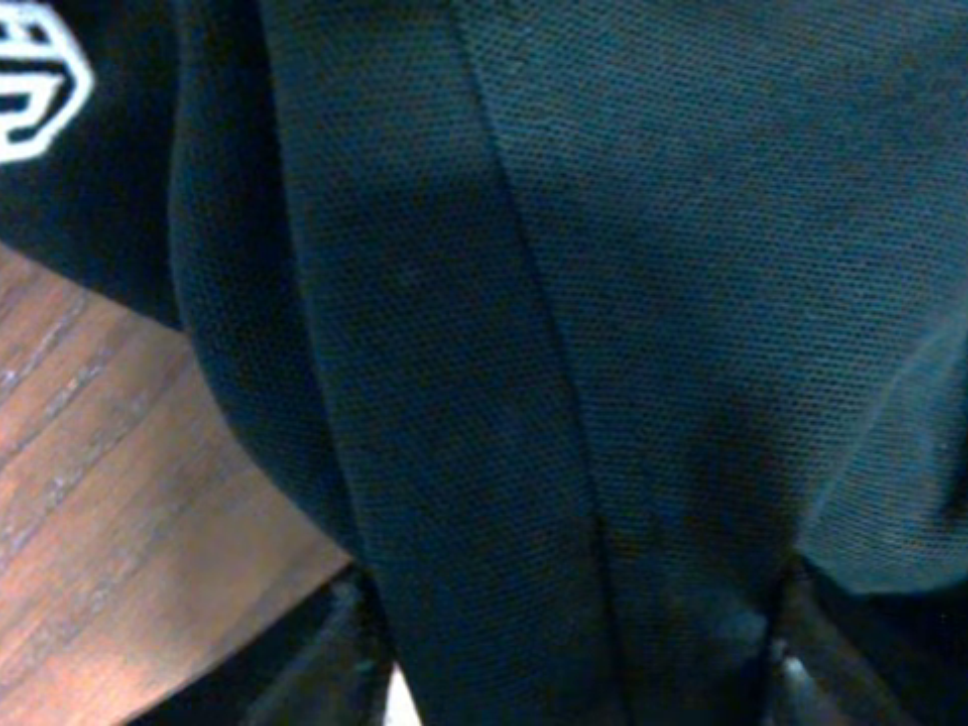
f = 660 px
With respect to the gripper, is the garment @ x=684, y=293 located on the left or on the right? Right.
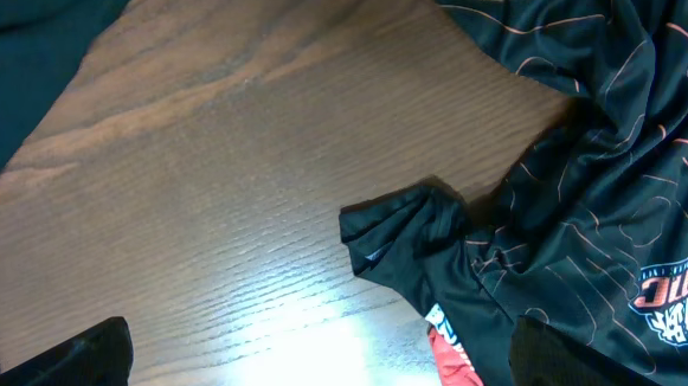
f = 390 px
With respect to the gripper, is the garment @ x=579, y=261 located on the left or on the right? Right.
